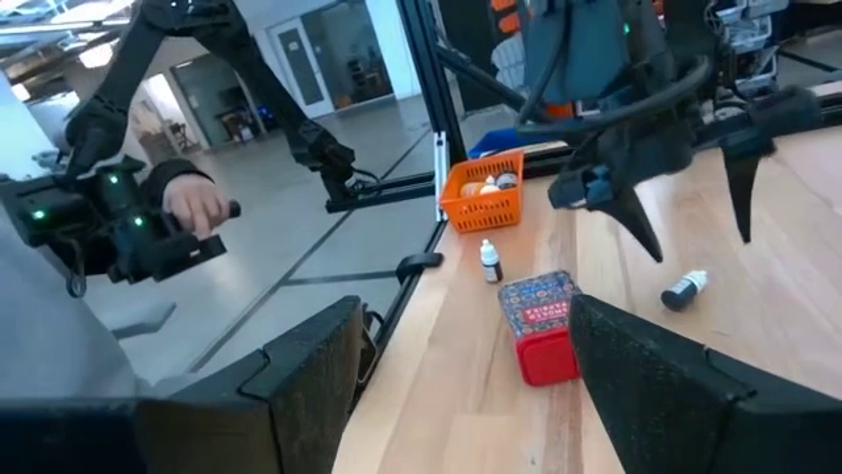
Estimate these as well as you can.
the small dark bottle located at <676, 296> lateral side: Right.
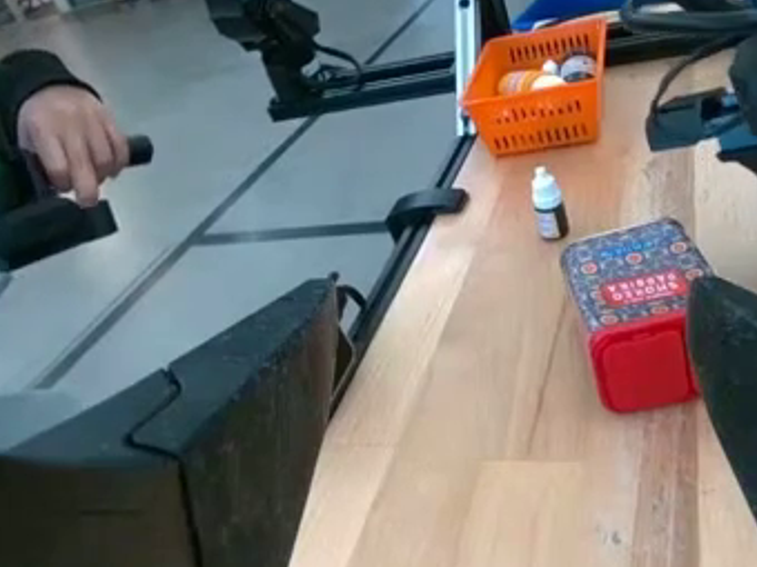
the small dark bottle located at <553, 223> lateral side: Right.
